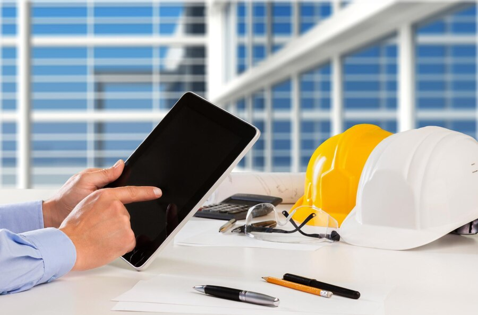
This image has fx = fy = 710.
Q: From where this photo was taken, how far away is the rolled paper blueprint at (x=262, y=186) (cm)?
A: Roughly 149.3 centimetres
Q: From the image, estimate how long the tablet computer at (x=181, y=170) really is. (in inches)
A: Roughly 9.5 inches
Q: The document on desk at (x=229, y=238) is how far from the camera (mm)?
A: Roughly 1113 millimetres
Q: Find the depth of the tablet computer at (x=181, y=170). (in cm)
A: Roughly 97.6 centimetres
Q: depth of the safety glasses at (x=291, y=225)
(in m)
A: Roughly 1.162 metres
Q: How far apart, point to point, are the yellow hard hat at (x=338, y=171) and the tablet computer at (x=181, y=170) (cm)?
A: Roughly 32.0 centimetres
